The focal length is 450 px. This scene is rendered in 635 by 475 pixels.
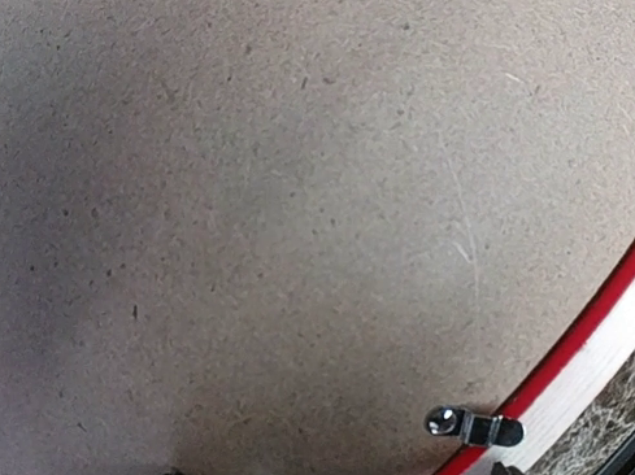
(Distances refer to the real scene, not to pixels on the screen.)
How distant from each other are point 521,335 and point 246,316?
2.40 inches

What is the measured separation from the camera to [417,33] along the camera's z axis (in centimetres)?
8.0

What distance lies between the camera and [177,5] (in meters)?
0.077

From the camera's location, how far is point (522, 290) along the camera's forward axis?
0.090 meters

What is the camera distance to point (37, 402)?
0.089m

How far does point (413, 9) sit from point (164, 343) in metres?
0.085

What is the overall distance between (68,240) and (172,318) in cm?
2.8

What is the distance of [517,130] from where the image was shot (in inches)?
3.32

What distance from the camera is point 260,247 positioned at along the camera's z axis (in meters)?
0.086

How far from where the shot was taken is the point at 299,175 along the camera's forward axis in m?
0.084

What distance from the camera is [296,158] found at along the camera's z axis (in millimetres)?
83

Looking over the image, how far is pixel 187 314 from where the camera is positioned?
3.43 inches

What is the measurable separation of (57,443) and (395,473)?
85mm

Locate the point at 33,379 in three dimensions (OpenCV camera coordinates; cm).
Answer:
(-6.8, 3.3, 8.8)

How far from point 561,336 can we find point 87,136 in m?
0.114

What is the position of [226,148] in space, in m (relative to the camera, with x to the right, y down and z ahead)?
(-0.017, -0.017, 0.082)

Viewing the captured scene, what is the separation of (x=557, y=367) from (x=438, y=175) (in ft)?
0.174

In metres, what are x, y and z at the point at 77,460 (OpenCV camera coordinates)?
(-0.061, 0.055, 0.091)
